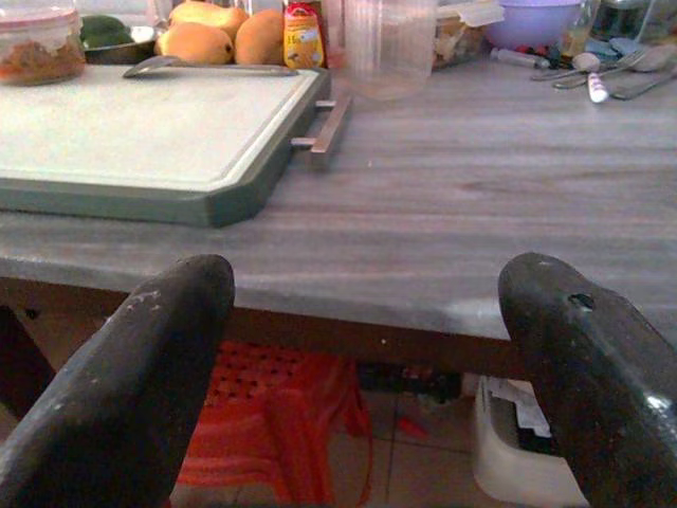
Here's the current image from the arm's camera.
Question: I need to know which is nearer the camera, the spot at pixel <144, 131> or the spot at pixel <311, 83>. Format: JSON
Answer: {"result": "spot at pixel <144, 131>"}

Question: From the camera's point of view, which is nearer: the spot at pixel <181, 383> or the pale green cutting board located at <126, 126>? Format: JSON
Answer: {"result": "spot at pixel <181, 383>"}

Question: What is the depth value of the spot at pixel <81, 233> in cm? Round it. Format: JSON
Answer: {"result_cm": 24}

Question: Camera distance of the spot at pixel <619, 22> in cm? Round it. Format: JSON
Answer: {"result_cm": 59}

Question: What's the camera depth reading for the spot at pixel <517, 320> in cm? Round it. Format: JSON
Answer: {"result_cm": 9}

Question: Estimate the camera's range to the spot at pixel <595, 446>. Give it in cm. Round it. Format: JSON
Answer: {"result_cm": 7}

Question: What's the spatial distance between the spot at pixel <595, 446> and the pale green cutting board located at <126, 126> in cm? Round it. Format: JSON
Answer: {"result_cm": 36}

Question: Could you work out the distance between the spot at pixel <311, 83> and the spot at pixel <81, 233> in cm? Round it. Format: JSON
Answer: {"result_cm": 26}

